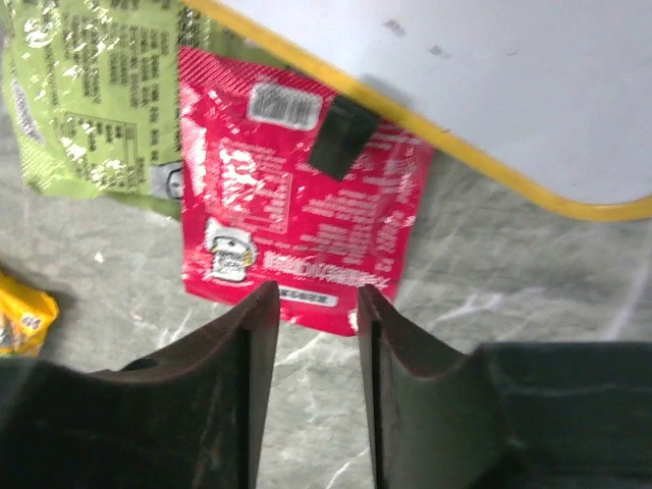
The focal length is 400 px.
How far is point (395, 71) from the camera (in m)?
0.097
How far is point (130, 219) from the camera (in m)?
0.179
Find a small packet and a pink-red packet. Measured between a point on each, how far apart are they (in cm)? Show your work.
Small packet: at (28, 311), depth ≈ 20.3 cm
Pink-red packet: at (266, 218), depth ≈ 14.9 cm
Difference in the image plane ≈ 13.9 cm
Depth difference = 20.3 − 14.9 = 5.4 cm
Distance = √(difference in the image plane² + depth difference²) = √(13.9² + 5.4²) = 14.9 cm
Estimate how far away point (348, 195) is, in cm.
13.8
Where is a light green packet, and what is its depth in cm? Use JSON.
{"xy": [92, 94], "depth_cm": 13.8}
